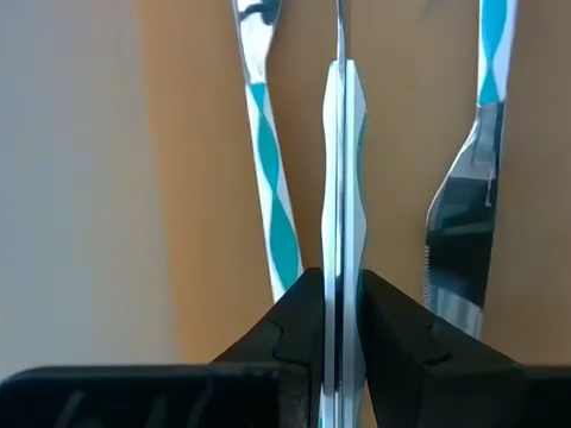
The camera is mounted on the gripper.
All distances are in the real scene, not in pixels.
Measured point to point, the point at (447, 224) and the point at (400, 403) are 0.059 metres apart.
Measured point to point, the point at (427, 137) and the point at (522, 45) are 0.033 metres apart.
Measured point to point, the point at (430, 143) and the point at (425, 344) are 0.066 metres apart.
